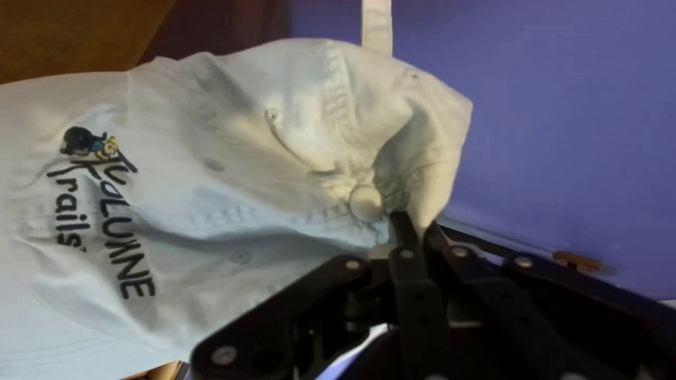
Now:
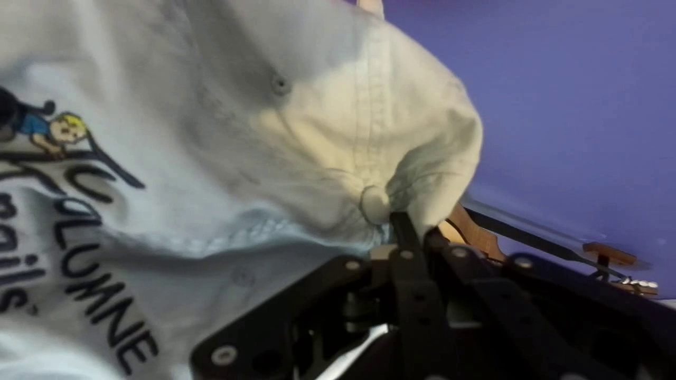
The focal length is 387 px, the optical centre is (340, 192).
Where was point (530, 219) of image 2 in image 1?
[501, 233]
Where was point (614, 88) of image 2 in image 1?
[546, 115]
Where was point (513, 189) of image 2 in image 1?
[480, 206]
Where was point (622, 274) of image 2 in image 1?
hidden
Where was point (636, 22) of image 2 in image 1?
[551, 63]
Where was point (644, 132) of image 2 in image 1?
[580, 150]
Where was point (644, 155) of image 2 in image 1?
[585, 171]
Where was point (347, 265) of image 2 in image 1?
on the gripper
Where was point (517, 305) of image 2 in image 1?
on the gripper
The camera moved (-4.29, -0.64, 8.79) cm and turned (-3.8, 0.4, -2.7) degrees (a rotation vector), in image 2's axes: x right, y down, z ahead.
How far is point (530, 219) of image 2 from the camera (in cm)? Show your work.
Match in image 1: (501, 233)
Lens distortion: small
With the camera's turn undone = (501, 233) rotated by (3.8, -0.4, 2.7) degrees = (495, 215)
Disparity in x = 495 - 530 = -35 px
Pixels from centre = 495 - 340 = 155 px
Depth = (focal length * move right - pixels from centre * move ahead) / disparity = (387 * (-4.29) - 155 * 8.79) / (-35) = (-1660.23 - 1362.45) / (-35) = -3022.68 / (-35) = 86.4 cm
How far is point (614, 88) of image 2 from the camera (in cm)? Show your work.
Match in image 1: (546, 115)
Lens distortion: small
With the camera's turn undone = (546, 115) rotated by (3.8, -0.4, 2.7) degrees = (550, 98)
Disparity in x = 550 - 614 = -64 px
Pixels from centre = 550 - 340 = 210 px
Depth = (focal length * move right - pixels from centre * move ahead) / disparity = (387 * (-4.29) - 210 * 8.79) / (-64) = (-1660.23 - 1845.9) / (-64) = -3506.13 / (-64) = 54.8 cm
